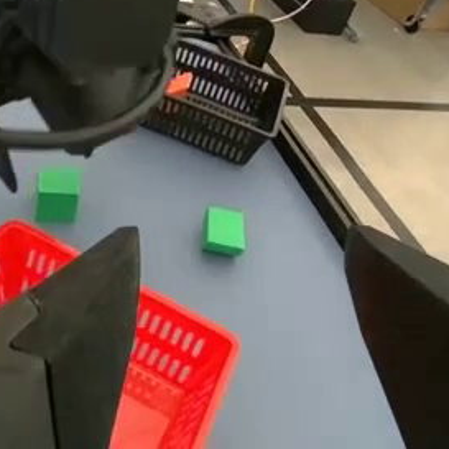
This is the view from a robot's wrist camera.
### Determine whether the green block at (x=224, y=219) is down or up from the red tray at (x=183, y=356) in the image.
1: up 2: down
1

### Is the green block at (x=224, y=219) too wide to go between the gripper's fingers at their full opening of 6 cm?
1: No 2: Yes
1

